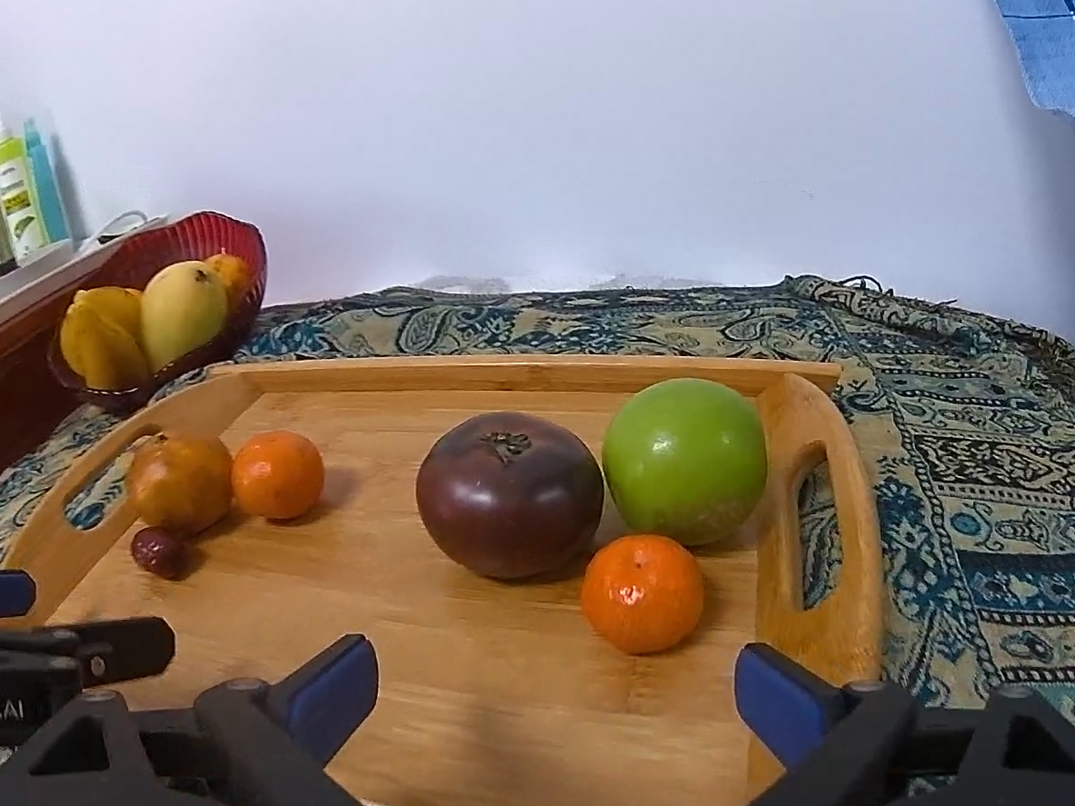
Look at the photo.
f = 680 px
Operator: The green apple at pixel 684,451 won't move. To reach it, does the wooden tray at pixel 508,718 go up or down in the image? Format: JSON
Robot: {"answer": "up"}
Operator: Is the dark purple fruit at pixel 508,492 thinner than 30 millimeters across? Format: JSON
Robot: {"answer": false}
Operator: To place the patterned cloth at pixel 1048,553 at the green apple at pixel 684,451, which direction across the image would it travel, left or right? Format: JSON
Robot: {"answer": "left"}
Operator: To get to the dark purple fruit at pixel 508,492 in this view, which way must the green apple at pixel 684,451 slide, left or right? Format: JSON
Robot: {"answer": "left"}
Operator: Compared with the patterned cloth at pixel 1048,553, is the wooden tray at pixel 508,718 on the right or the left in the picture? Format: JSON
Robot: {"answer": "left"}
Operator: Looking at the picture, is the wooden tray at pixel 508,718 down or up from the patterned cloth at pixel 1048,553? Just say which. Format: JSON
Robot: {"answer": "down"}
